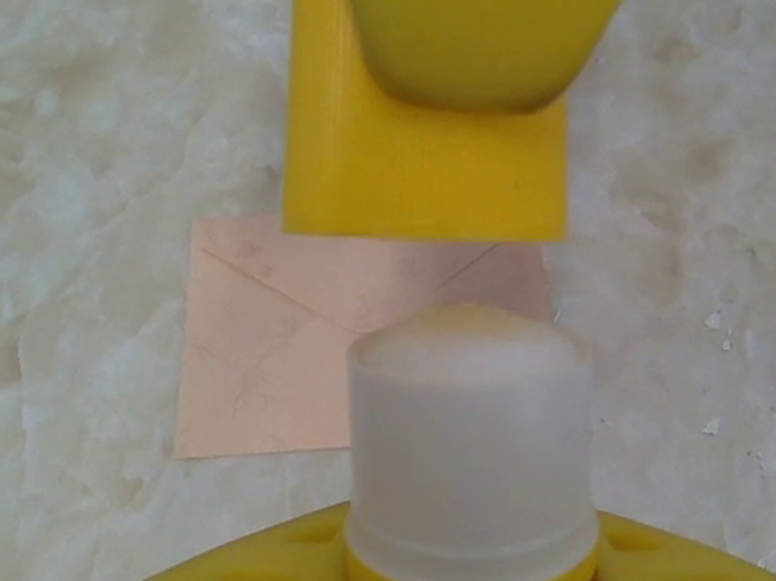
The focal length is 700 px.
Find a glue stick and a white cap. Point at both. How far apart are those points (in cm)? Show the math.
Glue stick: at (471, 530), depth: about 6.0 cm
White cap: at (471, 398), depth: about 5.9 cm
Gap across the image: about 1.2 cm
Depth gap = 6.0 - 5.9 = 0.1 cm
Straight-line distance = sqrt(gap across the image^2 + depth gap^2) = sqrt(1.2^2 + 0.1^2) = 1.2 cm
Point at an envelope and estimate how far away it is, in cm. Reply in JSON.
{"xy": [278, 302], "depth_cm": 31.0}
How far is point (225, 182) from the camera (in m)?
0.336
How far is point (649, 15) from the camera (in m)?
0.376
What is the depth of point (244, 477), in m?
0.282
